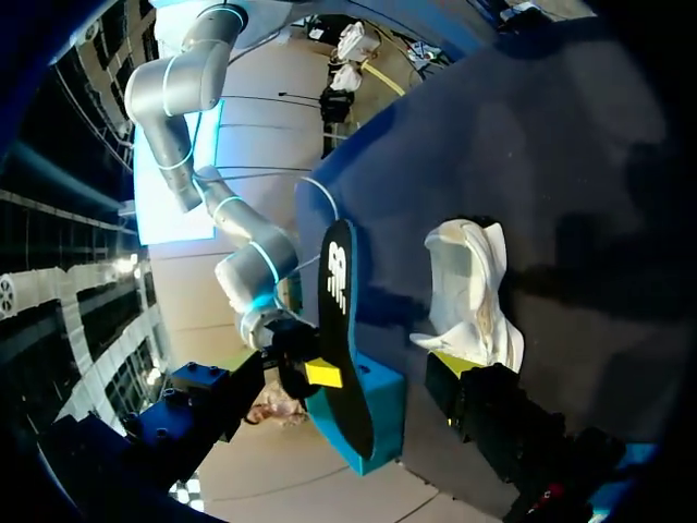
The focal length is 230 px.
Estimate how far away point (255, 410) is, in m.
1.65
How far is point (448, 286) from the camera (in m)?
0.28
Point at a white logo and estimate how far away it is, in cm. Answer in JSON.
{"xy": [338, 255], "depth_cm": 19.5}
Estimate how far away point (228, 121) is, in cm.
167.3
